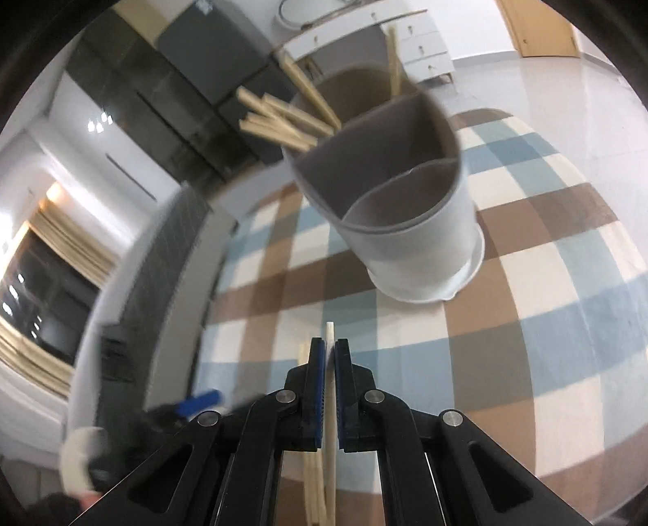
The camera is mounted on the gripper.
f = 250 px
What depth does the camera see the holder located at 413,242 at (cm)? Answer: 14.4 cm.
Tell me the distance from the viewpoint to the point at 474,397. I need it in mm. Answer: 141 mm.
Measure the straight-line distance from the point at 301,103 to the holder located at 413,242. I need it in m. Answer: 0.134 m.
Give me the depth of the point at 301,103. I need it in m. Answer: 0.167 m.
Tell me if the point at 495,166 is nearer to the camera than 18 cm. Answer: No.
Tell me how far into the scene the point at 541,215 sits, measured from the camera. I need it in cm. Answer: 18.1 cm.
